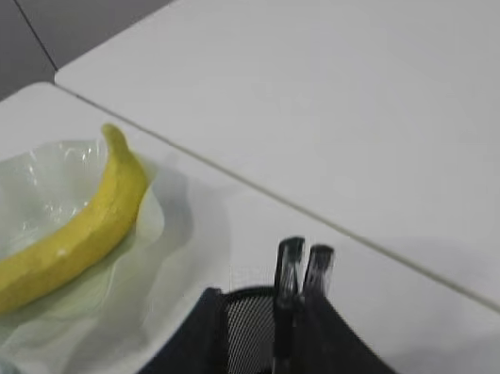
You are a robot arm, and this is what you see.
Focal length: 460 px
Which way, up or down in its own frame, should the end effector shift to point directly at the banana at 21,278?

down

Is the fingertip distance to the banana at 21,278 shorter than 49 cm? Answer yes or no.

yes

